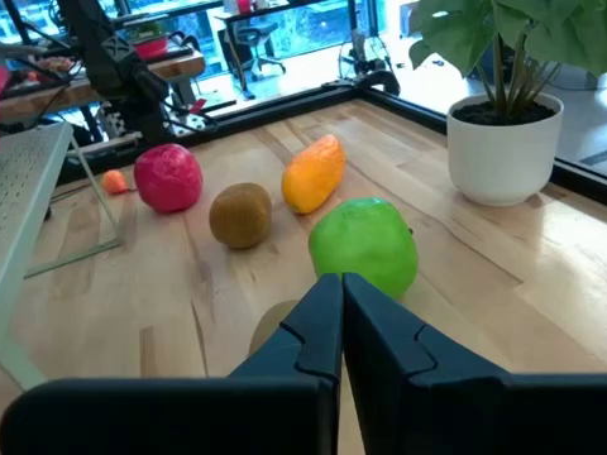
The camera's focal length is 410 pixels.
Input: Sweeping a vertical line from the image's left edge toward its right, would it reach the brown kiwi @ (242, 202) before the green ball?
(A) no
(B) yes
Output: B
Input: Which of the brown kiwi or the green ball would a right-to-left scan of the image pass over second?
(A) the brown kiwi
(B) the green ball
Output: A
